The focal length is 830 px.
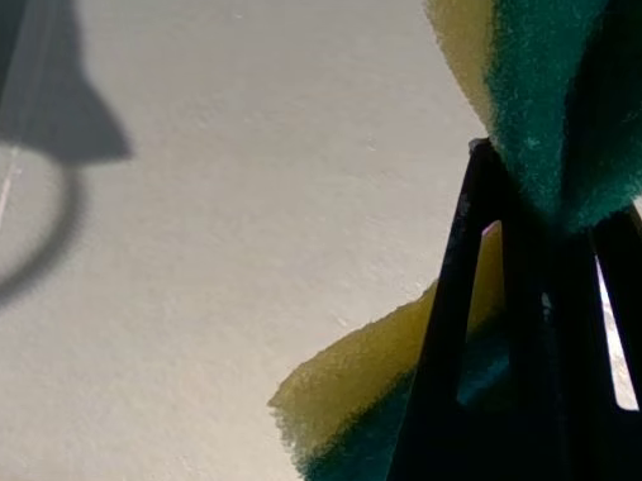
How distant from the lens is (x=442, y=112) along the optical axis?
1.116ft

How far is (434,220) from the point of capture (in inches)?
13.59

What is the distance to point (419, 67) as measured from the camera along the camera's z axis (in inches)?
13.19

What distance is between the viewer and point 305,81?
331 mm

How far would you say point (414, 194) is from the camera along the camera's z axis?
343 mm

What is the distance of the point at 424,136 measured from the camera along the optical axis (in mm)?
341
